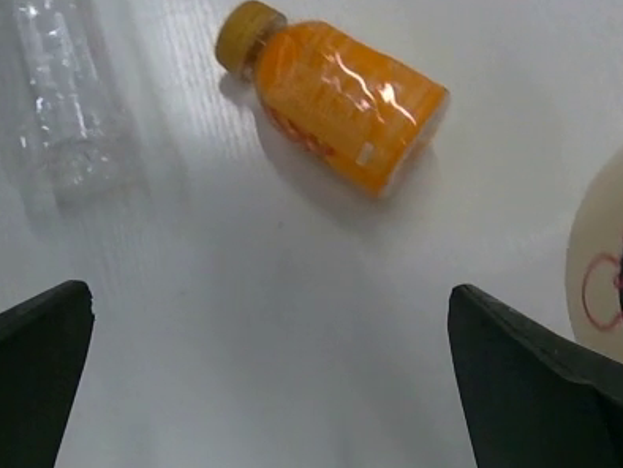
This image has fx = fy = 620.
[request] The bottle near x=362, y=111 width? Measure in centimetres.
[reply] 5.6cm.
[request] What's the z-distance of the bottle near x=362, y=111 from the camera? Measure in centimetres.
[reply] 28.7cm.
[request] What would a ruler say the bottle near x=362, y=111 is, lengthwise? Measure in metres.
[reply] 0.117m.
